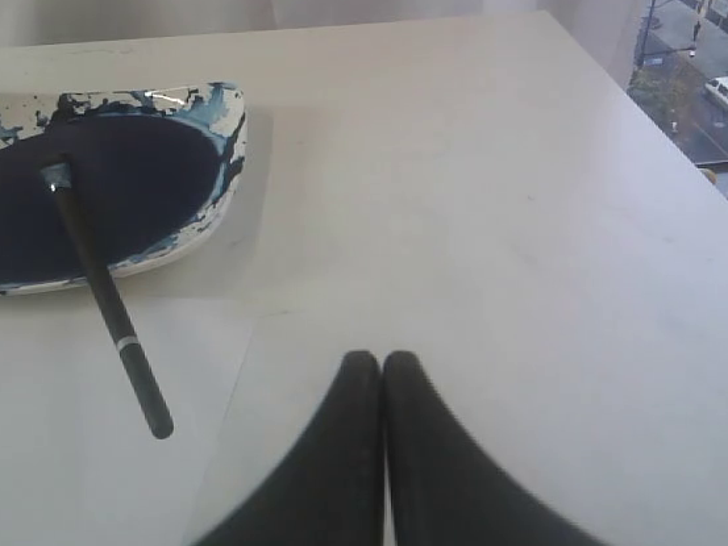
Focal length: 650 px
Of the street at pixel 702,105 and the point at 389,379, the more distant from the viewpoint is the street at pixel 702,105.
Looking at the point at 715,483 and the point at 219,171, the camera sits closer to the point at 715,483.
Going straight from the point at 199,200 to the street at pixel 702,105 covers 202.3 centimeters.
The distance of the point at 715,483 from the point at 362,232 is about 22.7 centimeters.
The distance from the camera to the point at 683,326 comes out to 33.5 centimeters.
